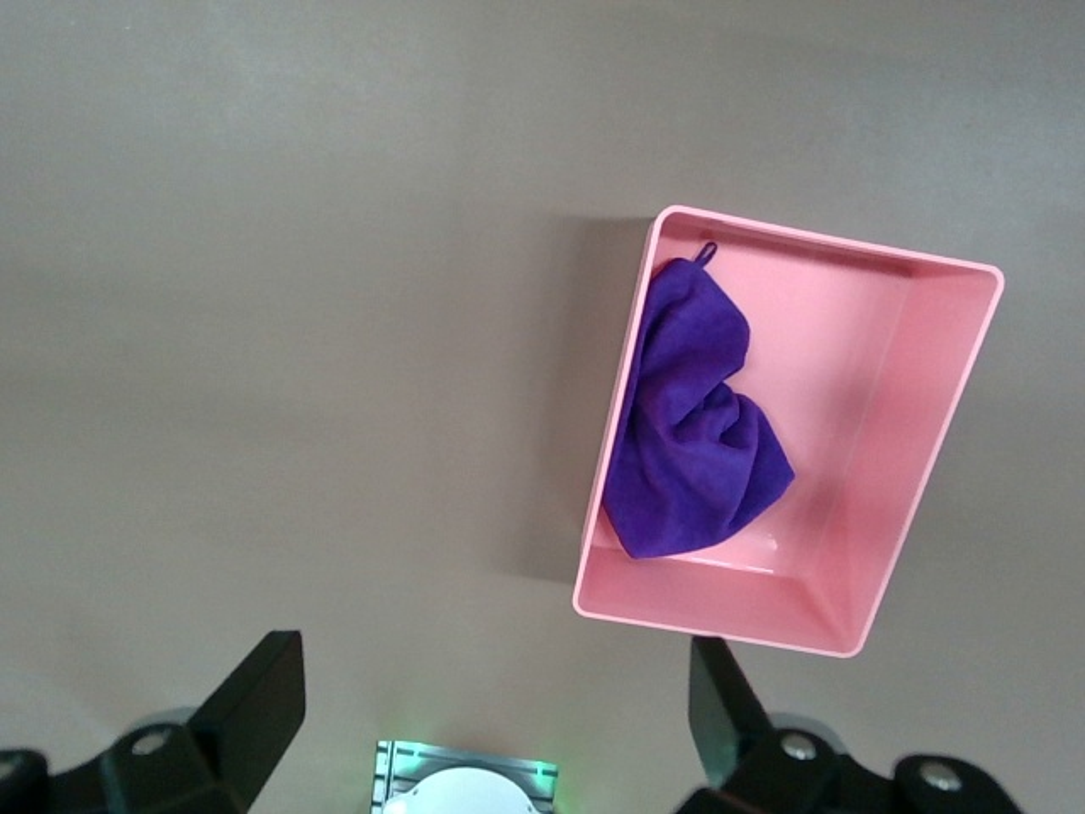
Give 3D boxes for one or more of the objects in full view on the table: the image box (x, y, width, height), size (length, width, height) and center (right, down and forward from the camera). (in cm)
pink plastic bin: [573, 207, 431, 449], [32.6, 23.7, 9.4], [17.4, 2.4, 53.4] cm

